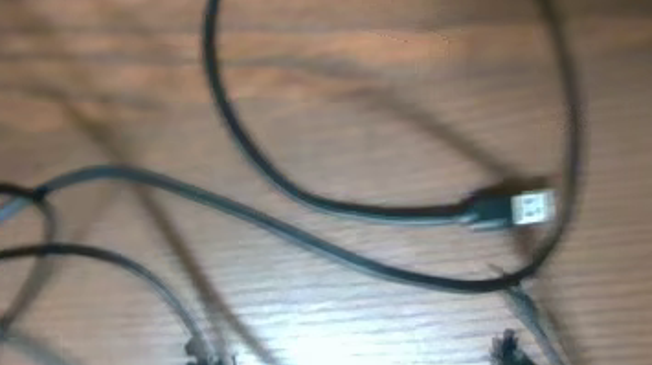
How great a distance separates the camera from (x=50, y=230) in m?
0.28

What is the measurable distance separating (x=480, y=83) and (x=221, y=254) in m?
0.13

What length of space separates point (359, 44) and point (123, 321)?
0.533 ft

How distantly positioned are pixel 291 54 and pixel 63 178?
4.68 inches

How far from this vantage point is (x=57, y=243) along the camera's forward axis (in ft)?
0.91

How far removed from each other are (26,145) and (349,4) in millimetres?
160

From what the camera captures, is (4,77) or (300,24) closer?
(300,24)

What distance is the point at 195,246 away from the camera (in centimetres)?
26.7

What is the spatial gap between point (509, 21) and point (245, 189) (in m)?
0.13

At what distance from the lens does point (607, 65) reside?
236mm

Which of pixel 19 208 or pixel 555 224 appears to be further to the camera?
pixel 19 208

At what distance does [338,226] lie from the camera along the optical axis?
10.07 inches

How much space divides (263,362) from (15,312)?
120 millimetres

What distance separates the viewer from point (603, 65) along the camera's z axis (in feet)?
0.78

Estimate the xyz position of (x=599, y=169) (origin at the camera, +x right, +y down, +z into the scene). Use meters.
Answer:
(0.112, -0.005, 0.238)

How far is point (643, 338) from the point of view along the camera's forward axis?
9.32 inches

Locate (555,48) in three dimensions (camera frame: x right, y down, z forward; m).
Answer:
(0.094, -0.054, 0.239)

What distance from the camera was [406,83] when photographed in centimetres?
24.9

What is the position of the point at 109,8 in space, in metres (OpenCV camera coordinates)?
(-0.096, -0.077, 0.269)

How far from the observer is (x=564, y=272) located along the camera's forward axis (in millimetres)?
241

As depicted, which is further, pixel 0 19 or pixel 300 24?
pixel 0 19
